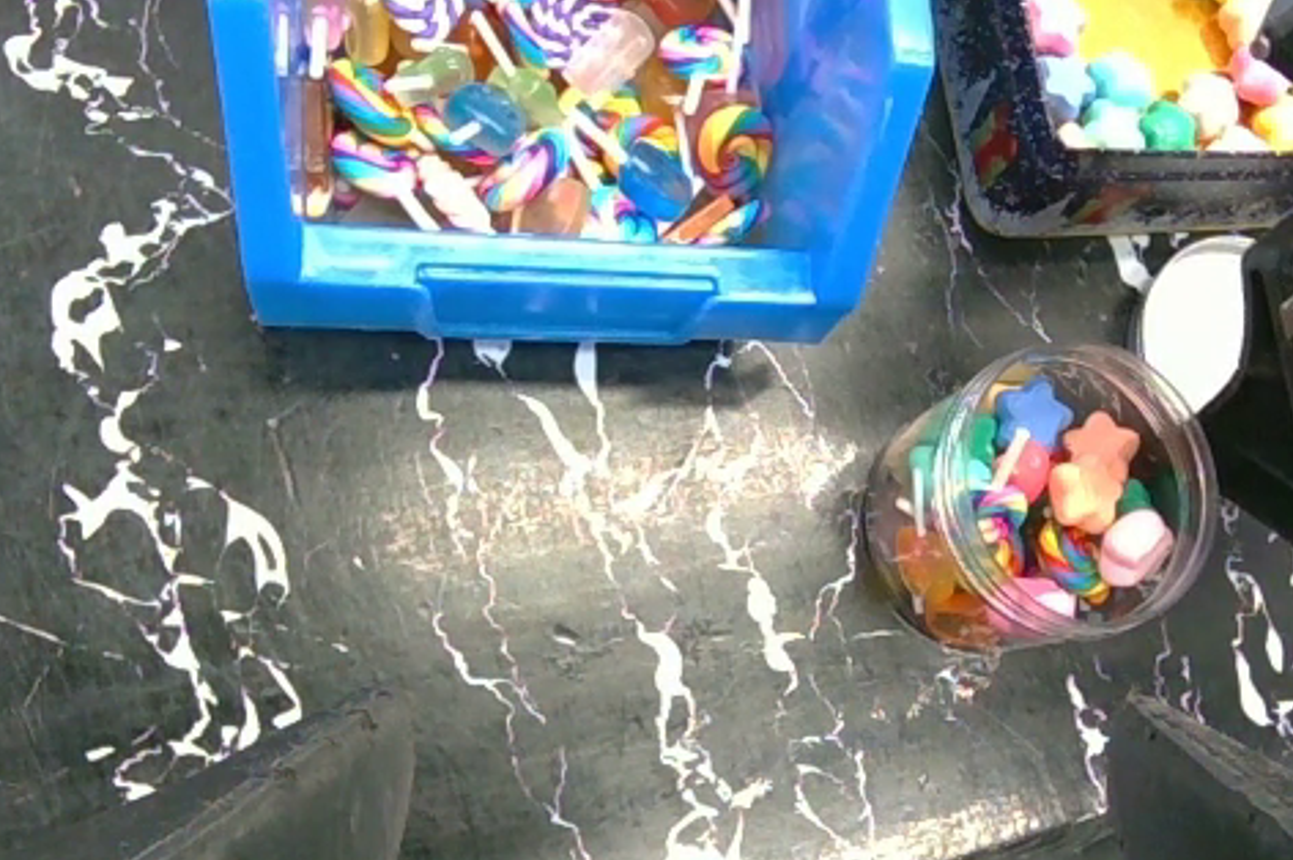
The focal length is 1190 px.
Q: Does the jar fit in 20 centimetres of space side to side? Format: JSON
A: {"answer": true}
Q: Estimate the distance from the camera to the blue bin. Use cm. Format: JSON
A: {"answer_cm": 27.8}
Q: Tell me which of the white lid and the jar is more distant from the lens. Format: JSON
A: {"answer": "white lid"}
